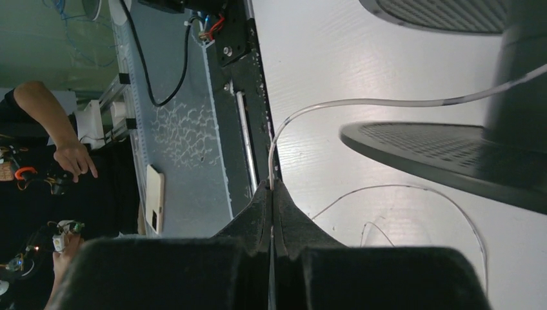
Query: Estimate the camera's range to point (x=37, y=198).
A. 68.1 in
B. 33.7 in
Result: B
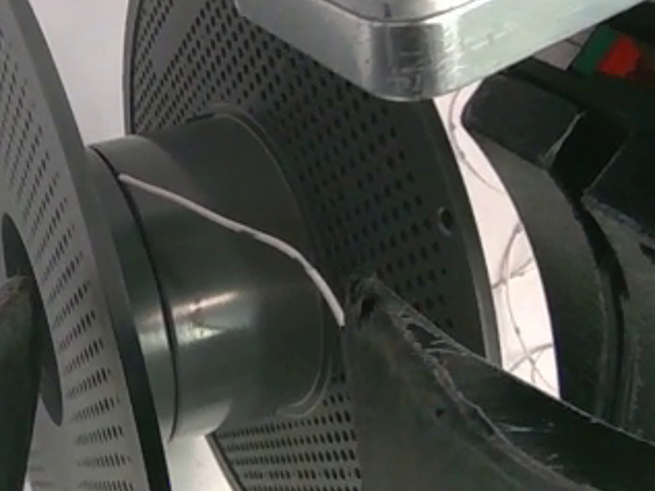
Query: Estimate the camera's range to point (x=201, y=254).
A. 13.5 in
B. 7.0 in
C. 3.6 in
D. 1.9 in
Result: B
